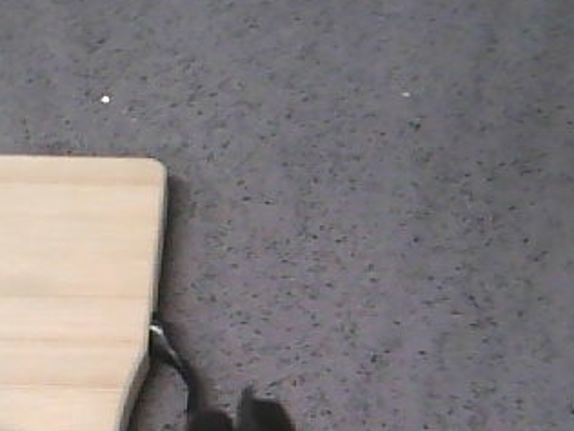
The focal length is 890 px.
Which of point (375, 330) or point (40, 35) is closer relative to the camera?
point (375, 330)

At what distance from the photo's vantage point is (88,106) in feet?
1.484

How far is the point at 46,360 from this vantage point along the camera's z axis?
0.334 m

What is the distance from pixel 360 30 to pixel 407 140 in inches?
3.45

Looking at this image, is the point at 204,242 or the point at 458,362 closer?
the point at 458,362

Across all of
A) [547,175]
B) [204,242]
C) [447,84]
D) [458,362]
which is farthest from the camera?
[447,84]

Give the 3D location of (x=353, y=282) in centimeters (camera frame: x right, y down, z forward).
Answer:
(2.9, 2.9, 38.8)

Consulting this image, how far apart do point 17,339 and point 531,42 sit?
31.9cm

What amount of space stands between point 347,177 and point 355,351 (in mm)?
97

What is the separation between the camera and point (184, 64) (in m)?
0.476

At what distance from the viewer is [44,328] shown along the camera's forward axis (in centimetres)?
34.4

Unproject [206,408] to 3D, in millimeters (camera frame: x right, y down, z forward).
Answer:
(-32, 75, 345)

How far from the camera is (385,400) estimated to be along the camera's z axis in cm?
35.2

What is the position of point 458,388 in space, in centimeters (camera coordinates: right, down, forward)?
(6.8, 6.9, 35.7)

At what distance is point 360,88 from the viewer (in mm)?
469

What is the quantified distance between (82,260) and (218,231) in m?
0.066

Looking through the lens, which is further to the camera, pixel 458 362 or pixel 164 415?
pixel 458 362

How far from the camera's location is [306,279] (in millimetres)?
388

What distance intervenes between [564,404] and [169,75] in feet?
0.829

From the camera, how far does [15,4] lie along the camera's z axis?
0.503 metres

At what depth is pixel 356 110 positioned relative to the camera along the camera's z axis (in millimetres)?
459

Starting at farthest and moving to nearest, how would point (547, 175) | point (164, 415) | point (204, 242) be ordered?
1. point (547, 175)
2. point (204, 242)
3. point (164, 415)

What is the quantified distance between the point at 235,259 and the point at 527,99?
0.183 metres
